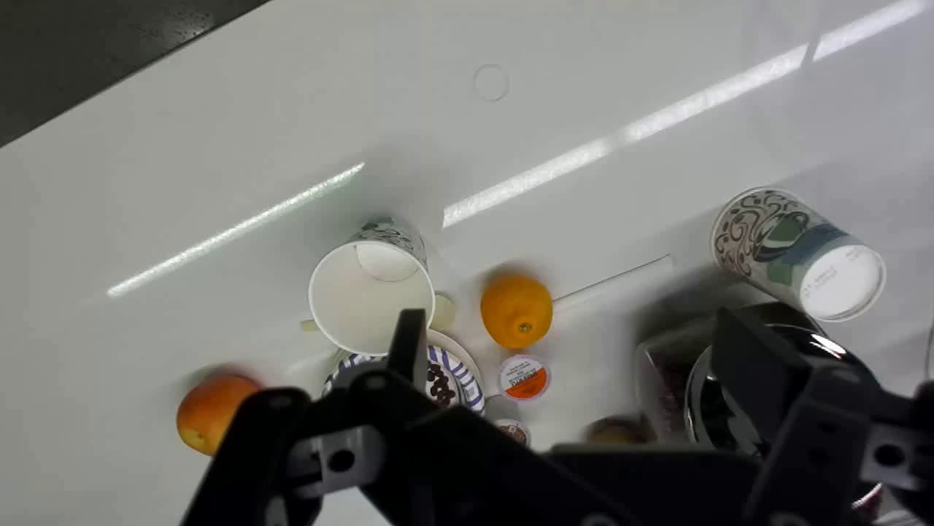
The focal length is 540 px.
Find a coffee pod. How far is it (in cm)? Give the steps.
Location: (525, 377)
Edges: (500, 377), (549, 377)
Size in pixels = 549 − 500 = 49 px
Physical size ≈ 4.4 cm
Depth = focal length × physical size / size in pixels = 540 × 4.4 / 49 = 48.5 cm
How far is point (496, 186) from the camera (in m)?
0.46
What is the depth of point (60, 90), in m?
1.32
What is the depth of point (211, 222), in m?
0.47
